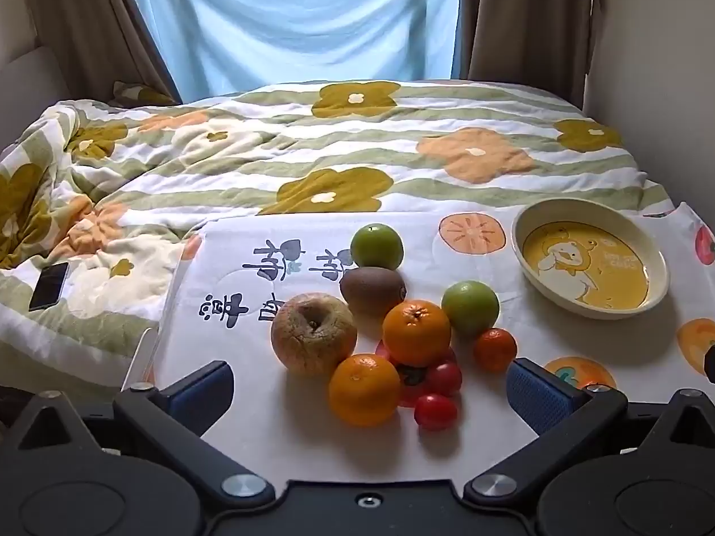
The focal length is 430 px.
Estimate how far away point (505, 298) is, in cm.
43.2
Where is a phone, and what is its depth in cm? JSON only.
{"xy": [48, 286], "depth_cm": 72.0}
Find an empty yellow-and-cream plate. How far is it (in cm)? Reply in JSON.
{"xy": [590, 267], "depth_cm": 45.4}
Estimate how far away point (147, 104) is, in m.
1.493
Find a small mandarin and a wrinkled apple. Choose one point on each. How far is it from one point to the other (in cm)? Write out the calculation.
Small mandarin: pixel (495, 349), depth ≈ 35.3 cm
Wrinkled apple: pixel (313, 341), depth ≈ 33.3 cm
Offset across the image ≈ 15.4 cm
Depth offset = 35.3 - 33.3 = 2.0 cm
Total distance = sqrt(offset across the image^2 + depth offset^2) = sqrt(15.4^2 + 2.0^2) = 15.5 cm
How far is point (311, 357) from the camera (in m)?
0.331
